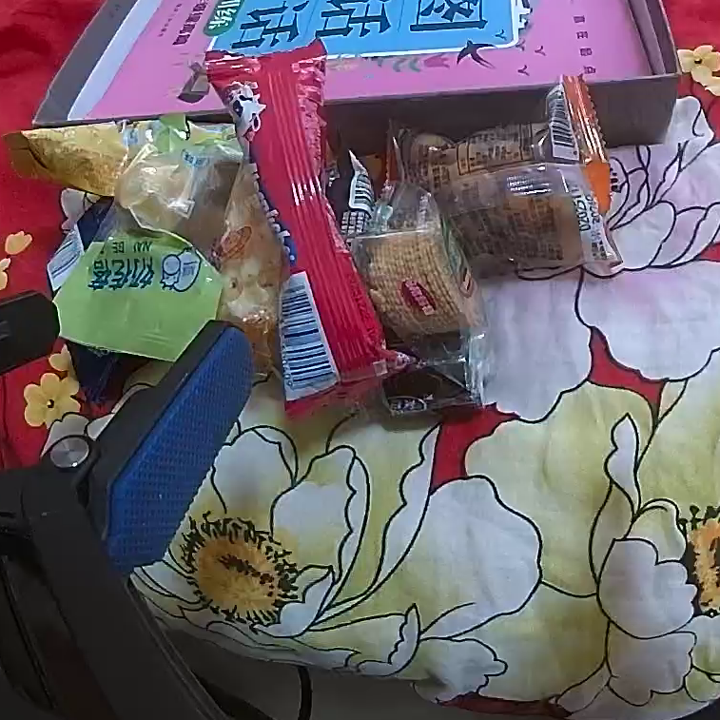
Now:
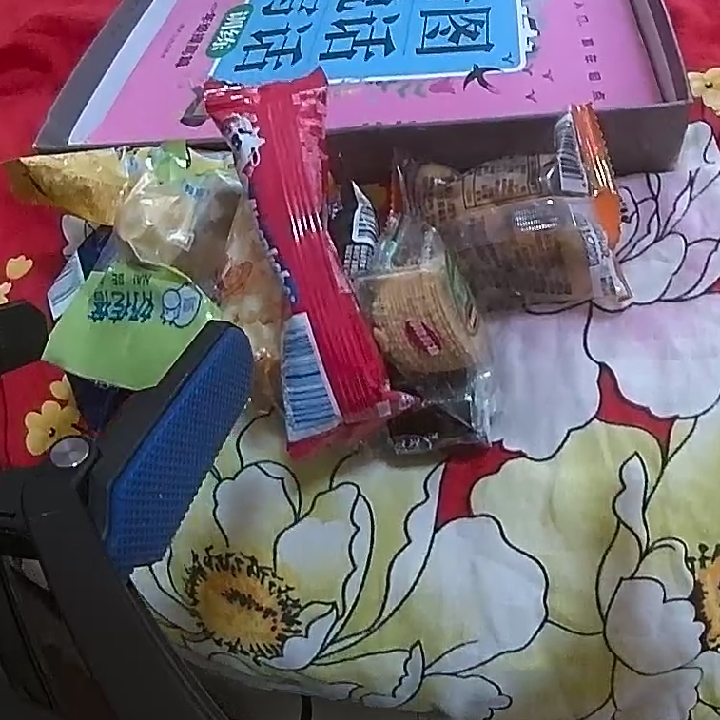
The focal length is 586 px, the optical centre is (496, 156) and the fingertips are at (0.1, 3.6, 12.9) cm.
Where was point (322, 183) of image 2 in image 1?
[321, 150]
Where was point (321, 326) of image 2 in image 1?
[320, 286]
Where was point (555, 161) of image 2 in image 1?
[547, 129]
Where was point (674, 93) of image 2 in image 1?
[664, 68]
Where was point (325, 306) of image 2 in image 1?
[324, 267]
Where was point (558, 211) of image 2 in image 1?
[550, 177]
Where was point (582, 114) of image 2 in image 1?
[573, 85]
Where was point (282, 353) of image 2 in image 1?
[281, 313]
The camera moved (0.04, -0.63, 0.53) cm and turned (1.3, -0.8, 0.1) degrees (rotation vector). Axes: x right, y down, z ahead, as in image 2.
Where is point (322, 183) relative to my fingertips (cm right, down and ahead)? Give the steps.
Same point in image 1: (321, 150)
Lens distortion: too large to triangulate
Estimated depth ≈ 15.5 cm
Right of the camera ≈ -4.8 cm
Down from the camera ≈ 0.8 cm
From the fingertips = (right, down, depth) − fingertips = (-4.8, 0.8, 15.5) − (0.1, 3.6, 12.9) = (-4.9, -2.8, 2.6) cm
If I closed now, would that point be between the fingertips? no
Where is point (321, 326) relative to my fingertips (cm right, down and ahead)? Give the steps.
Same point in image 1: (320, 286)
Lens distortion: too large to triangulate
Estimated depth ≈ 13.5 cm
Right of the camera ≈ -4.3 cm
Down from the camera ≈ 4.2 cm
From the fingertips = (right, down, depth) − fingertips = (-4.3, 4.2, 13.5) − (0.1, 3.6, 12.9) = (-4.4, 0.6, 0.6) cm
If I closed now, would that point be between the fingertips? maybe
